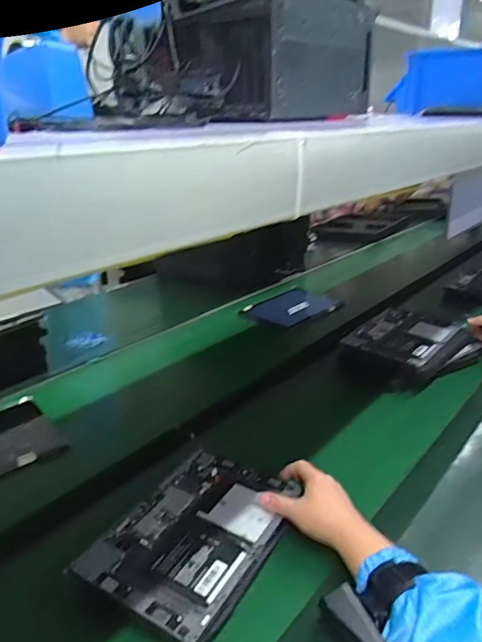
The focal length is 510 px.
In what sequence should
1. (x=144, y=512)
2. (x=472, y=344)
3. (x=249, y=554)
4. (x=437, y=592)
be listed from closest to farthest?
(x=437, y=592) < (x=249, y=554) < (x=144, y=512) < (x=472, y=344)

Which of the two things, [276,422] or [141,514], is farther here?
[276,422]

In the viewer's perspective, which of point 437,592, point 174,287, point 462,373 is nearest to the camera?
point 437,592

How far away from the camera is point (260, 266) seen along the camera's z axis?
4.778 ft

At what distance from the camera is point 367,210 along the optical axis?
2.382m

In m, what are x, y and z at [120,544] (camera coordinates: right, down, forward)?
(-0.137, 0.255, 0.575)

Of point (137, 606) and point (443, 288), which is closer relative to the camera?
point (137, 606)

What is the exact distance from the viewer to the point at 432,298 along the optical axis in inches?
54.13

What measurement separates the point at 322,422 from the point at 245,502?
45.1cm

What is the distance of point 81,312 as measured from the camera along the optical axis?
1.777 metres

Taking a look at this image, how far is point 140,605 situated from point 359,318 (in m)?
0.843

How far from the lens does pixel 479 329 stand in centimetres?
111.9

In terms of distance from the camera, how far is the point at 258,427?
3.610 feet

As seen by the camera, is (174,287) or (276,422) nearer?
(276,422)

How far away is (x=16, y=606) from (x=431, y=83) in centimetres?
125.1

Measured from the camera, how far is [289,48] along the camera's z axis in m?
0.714

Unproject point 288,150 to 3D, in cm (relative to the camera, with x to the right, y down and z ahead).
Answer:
(2.8, -10.1, 30.5)

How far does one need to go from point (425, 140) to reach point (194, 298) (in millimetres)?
749

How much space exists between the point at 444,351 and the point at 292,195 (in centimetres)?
75.5

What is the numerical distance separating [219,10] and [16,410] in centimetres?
70.3

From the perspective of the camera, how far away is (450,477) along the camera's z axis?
71.9cm

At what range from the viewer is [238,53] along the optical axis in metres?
0.717

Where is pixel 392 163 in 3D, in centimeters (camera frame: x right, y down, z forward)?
(41.5, -43.2, 141.6)
